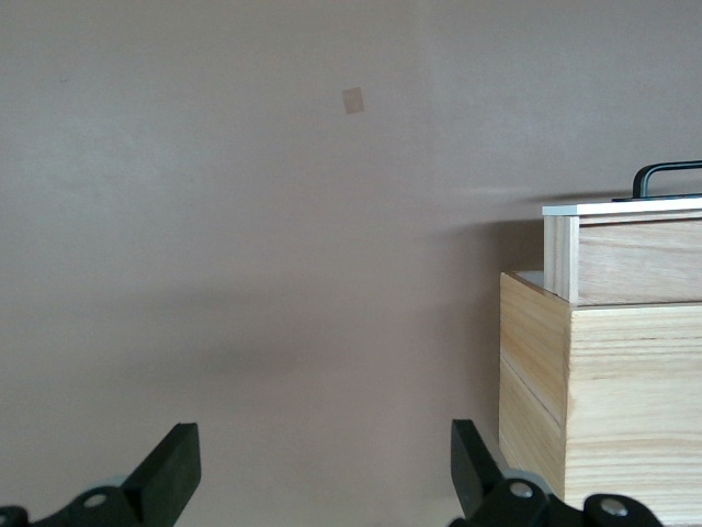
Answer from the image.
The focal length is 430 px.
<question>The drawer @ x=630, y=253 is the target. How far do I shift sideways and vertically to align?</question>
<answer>right 257 mm, up 57 mm</answer>
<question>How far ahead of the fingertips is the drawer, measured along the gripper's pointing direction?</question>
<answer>219 mm</answer>
